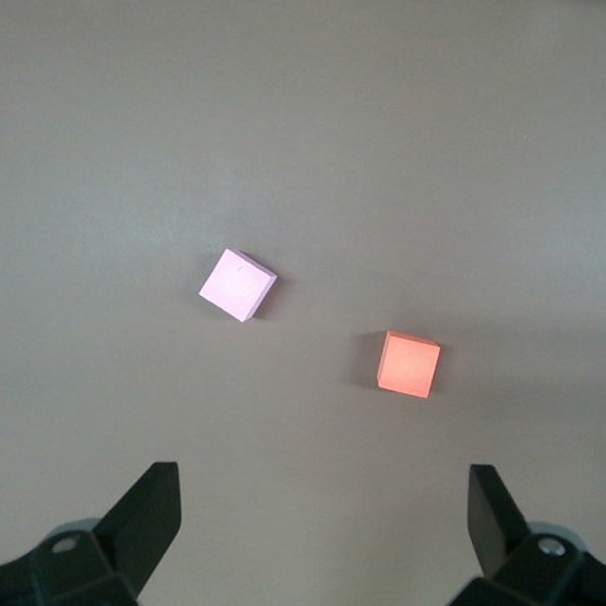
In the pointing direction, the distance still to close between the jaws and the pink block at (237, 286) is 41 centimeters.
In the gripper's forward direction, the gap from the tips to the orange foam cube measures 40 centimeters.
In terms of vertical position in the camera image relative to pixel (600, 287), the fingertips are further down.
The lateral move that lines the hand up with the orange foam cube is 7 centimeters to the right.
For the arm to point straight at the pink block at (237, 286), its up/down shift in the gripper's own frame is 5 centimeters up.
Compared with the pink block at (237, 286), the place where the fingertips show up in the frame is lower.
